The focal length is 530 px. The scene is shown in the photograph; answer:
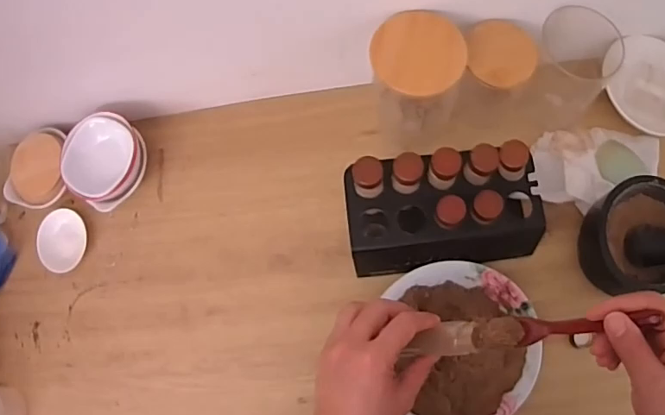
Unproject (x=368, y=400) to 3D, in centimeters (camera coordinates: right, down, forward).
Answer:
(2.4, 14.7, 38.4)

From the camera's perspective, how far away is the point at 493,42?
0.535 meters

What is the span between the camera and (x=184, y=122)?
0.702 meters

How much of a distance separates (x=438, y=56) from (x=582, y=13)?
191 mm

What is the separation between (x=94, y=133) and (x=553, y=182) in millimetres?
588

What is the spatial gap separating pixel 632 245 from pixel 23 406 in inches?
31.96

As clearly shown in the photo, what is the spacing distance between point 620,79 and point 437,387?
47.3 cm

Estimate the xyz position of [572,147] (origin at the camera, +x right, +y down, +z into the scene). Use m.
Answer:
(0.303, -0.073, 0.619)

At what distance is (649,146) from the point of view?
61.9 cm

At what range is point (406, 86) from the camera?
50.8 centimetres

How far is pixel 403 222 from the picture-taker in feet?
1.805

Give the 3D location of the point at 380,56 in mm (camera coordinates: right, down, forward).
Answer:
(47, -152, 517)

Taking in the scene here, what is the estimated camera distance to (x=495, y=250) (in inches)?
22.57

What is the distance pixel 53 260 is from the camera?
2.143 ft

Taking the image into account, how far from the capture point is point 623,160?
24.36 inches

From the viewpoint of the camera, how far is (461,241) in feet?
1.837

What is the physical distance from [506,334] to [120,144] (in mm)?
489
